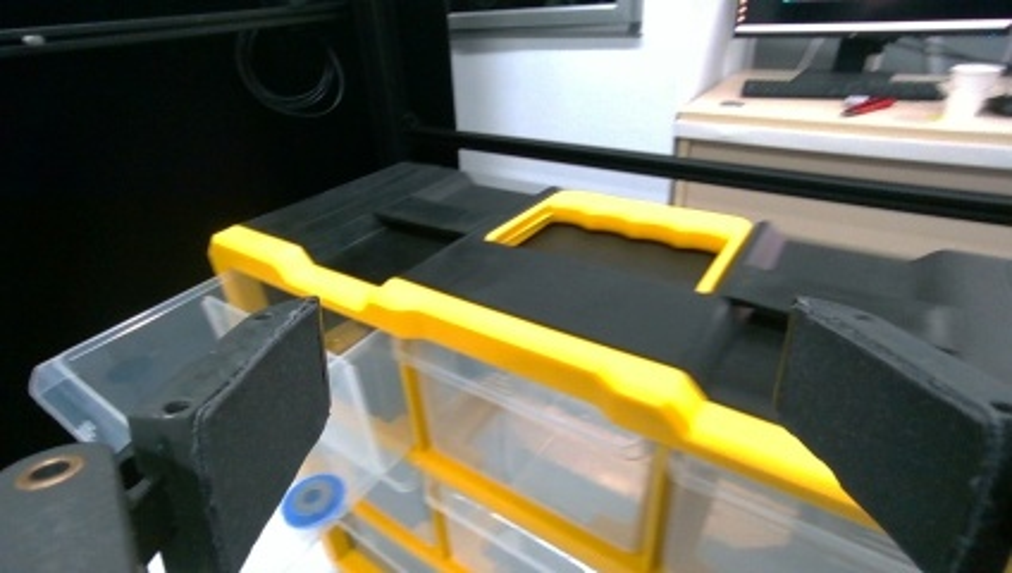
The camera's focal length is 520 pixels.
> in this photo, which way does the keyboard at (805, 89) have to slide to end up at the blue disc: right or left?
left
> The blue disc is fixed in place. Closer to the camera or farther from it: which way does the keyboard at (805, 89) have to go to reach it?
closer
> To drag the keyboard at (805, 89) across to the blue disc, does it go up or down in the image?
down
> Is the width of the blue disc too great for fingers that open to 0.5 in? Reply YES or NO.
YES
